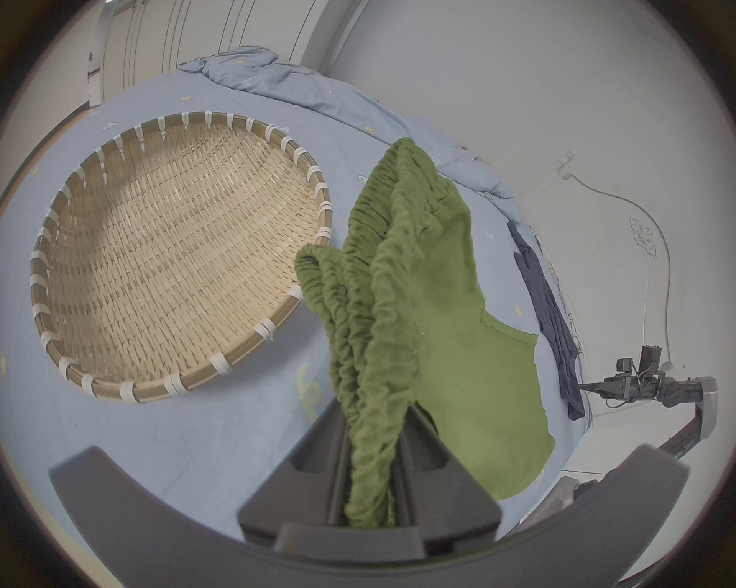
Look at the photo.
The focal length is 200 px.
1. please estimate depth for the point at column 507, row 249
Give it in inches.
22.7
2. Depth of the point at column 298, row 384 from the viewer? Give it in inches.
6.2
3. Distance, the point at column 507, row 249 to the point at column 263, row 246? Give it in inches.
27.8
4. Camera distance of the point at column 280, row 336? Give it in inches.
6.6
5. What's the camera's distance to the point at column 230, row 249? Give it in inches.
6.9
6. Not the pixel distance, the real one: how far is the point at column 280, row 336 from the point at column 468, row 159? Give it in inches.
34.5
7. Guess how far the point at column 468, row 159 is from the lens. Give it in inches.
25.0
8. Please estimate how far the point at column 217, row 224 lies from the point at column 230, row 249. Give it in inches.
1.5
